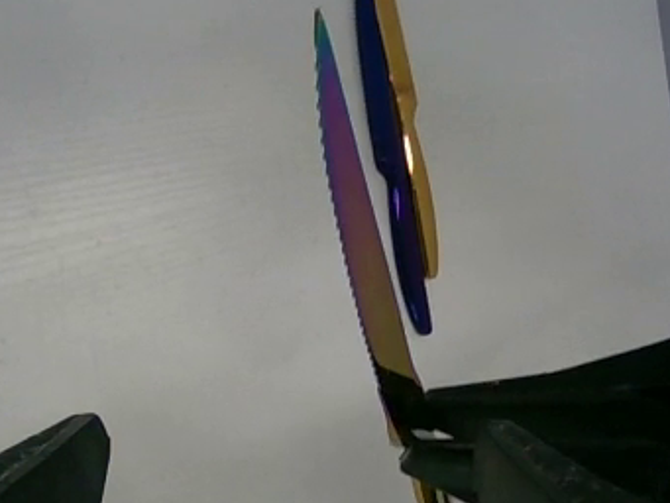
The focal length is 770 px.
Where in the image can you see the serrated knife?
(362,226)

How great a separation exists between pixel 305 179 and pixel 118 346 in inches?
5.31

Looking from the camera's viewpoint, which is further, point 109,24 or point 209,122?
point 209,122

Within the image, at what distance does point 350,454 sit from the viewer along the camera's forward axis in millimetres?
412

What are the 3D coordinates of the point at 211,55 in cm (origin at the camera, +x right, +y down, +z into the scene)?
(-5.9, -9.2, 37.6)

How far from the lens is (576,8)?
0.589 m

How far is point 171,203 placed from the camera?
355mm

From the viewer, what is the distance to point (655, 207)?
0.652 metres

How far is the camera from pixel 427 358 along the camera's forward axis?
45.8 centimetres

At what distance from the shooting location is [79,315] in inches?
12.65

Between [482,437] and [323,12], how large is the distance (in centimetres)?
32.4

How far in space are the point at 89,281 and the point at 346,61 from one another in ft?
0.630

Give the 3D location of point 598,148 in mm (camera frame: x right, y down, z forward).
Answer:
(199, -77, 598)

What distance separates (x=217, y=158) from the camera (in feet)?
1.222

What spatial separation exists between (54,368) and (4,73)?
0.391ft

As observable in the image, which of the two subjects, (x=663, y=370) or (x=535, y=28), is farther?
(x=535, y=28)

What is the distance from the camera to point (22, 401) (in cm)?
30.2

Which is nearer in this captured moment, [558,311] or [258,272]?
[258,272]
